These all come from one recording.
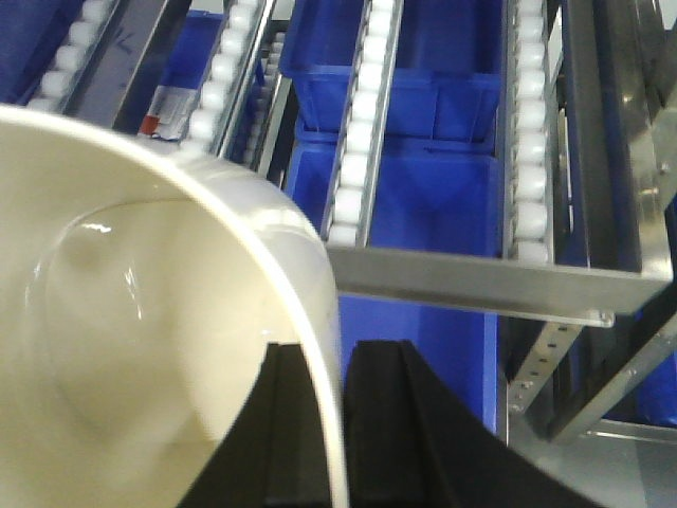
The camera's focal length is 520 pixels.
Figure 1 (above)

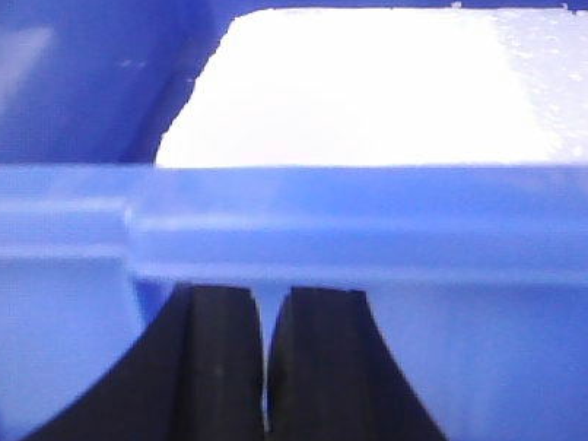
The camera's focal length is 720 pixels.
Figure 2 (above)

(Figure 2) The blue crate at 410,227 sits 15.0 cm from the camera.
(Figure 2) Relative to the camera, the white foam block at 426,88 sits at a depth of 38.6 cm.
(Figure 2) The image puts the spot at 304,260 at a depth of 15.6 cm.
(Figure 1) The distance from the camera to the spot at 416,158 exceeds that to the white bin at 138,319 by 74.2 cm.
